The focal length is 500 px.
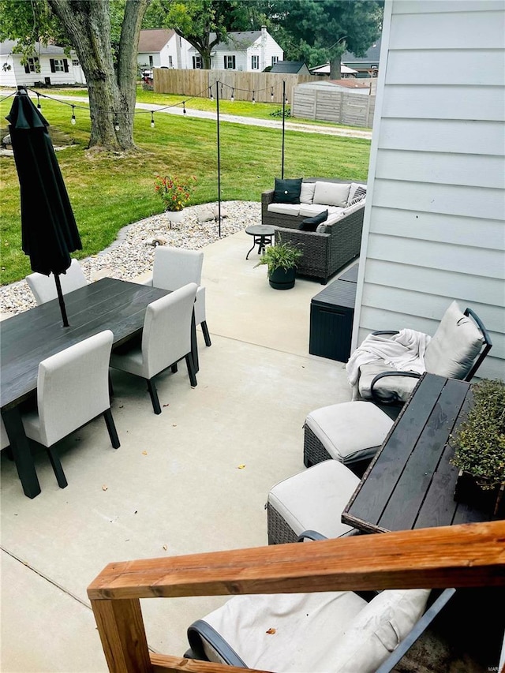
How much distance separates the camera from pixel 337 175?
13305 mm

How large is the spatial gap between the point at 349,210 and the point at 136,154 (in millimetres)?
8635

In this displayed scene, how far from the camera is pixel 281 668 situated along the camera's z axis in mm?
1818

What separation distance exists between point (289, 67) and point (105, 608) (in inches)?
1210

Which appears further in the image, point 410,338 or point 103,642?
point 410,338

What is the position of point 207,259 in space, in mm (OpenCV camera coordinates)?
(-671, -1143, 7465)

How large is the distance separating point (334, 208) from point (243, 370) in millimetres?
4412

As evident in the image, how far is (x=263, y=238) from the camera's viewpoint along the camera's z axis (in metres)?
7.36

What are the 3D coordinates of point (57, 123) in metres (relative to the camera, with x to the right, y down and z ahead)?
(-6.57, -7.17, 16.98)

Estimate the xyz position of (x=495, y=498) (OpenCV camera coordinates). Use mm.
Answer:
(1037, 689, 2150)

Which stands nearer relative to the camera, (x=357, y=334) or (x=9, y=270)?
(x=357, y=334)

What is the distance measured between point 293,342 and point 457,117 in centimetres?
254

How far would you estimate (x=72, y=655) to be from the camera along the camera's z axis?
2373 millimetres

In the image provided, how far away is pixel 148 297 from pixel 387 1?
2830 mm

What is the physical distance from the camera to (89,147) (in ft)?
44.5

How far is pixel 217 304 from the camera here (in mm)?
6047

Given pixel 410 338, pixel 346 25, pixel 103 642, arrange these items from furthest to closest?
pixel 346 25 > pixel 410 338 > pixel 103 642

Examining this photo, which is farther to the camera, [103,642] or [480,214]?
[480,214]

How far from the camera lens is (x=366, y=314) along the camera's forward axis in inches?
171

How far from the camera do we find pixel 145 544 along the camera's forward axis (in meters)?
2.95

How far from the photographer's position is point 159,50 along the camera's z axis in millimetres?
35750

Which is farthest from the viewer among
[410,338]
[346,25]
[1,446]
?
[346,25]

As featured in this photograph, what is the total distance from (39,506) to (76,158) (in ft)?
38.9
